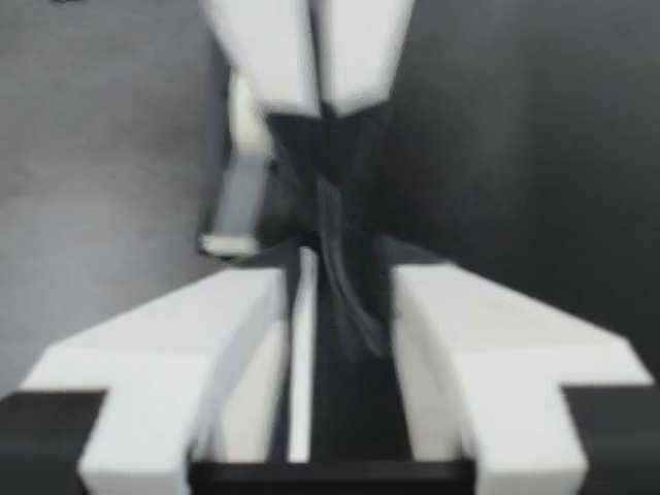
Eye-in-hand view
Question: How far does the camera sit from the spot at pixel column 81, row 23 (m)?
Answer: about 0.427 meters

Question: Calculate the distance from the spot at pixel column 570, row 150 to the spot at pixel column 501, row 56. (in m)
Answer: about 0.072 meters

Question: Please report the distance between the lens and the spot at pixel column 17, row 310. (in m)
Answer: about 0.385 meters

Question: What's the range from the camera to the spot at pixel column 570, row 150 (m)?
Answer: about 0.379 meters

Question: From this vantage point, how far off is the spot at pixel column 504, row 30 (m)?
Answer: about 0.401 meters

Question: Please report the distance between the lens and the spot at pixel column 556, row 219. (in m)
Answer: about 0.370 meters

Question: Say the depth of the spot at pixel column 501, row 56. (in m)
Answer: about 0.397 meters

